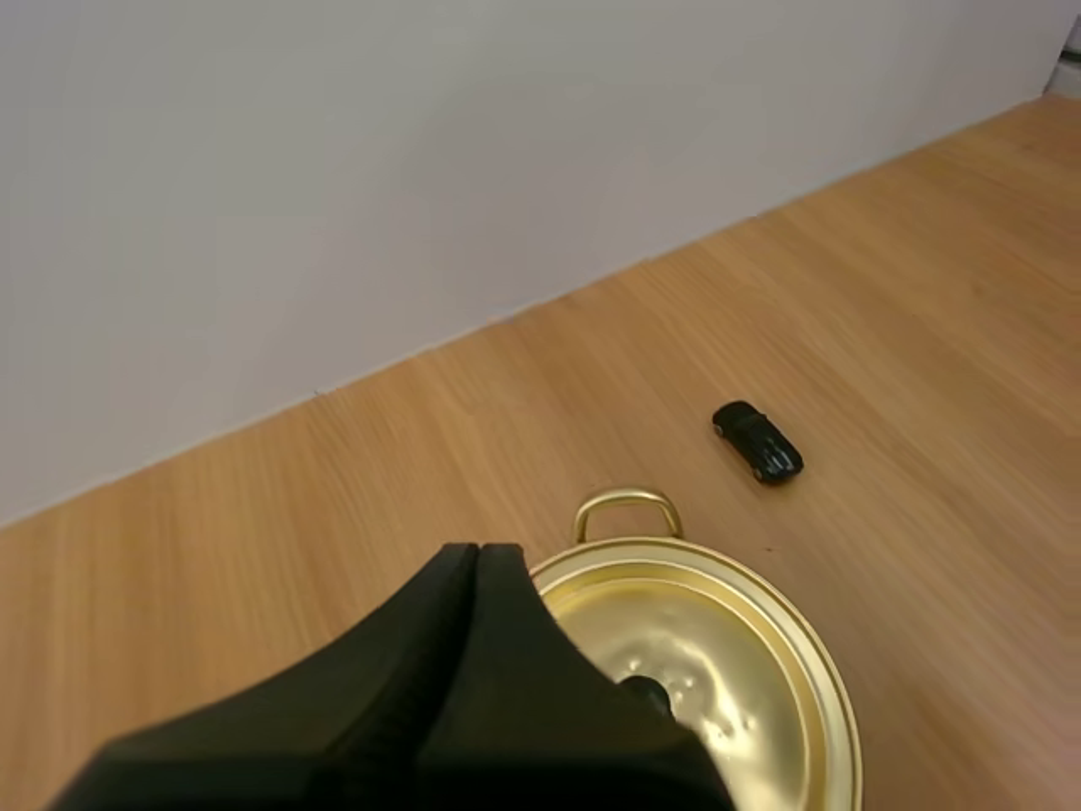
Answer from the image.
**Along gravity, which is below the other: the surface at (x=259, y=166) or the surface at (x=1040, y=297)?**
The surface at (x=1040, y=297)

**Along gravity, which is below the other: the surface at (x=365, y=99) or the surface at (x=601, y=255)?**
The surface at (x=601, y=255)

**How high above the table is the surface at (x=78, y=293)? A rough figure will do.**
6 inches

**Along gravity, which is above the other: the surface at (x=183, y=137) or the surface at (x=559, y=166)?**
The surface at (x=183, y=137)

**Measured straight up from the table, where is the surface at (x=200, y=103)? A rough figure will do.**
9 inches

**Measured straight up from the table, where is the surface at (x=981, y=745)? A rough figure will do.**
0 inches

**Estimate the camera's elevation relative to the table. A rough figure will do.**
15 inches

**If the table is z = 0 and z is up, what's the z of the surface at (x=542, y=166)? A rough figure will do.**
5 inches

